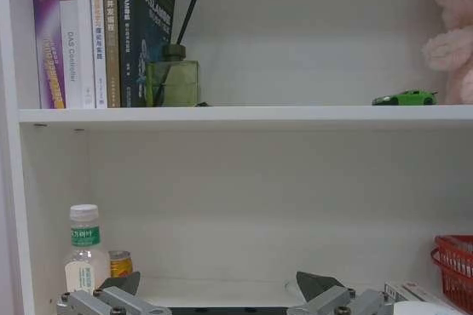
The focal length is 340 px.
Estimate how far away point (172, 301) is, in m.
0.64
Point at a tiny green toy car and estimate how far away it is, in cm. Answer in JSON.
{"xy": [409, 98], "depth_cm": 44.9}
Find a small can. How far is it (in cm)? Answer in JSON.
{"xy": [119, 258], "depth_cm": 61.9}
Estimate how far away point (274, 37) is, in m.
0.66
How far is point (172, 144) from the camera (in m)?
0.71
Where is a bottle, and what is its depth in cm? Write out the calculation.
Pixel: (172, 77)
Edge pixels: (147, 75), (198, 75)
Apparent span = 198 − 147 = 51 px
Actual span ≈ 8.7 cm
Depth = focal length × actual span ÷ apparent span = 340 × 8.7 ÷ 51 = 58.0 cm
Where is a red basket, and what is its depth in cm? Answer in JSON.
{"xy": [452, 254], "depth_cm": 60.2}
